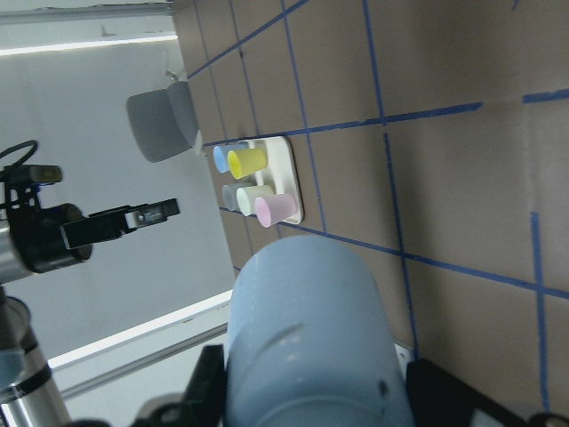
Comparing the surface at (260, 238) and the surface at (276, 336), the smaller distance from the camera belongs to the surface at (276, 336).
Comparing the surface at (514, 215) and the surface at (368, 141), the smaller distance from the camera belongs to the surface at (514, 215).
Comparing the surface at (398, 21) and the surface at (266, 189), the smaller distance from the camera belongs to the surface at (398, 21).
